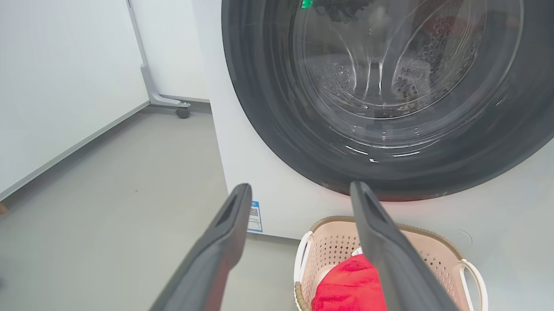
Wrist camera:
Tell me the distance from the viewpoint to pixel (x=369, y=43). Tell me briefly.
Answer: Pixel (x=369, y=43) has a depth from the camera of 14.8 inches.
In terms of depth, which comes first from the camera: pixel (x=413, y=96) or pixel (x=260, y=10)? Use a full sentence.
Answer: When pixel (x=413, y=96) and pixel (x=260, y=10) are compared by distance to the camera, the closer is pixel (x=260, y=10).
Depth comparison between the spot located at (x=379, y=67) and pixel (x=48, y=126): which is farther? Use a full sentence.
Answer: Of the two, the spot located at (x=379, y=67) and pixel (x=48, y=126), the farther is pixel (x=48, y=126).
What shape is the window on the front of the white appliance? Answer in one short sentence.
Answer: The window is round.
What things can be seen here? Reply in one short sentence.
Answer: There is a white front-loading washing machine, a basket with red cloth in it, white panels, a grey floor and two dark gripper fingers.
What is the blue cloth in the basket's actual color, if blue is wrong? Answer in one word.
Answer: Red
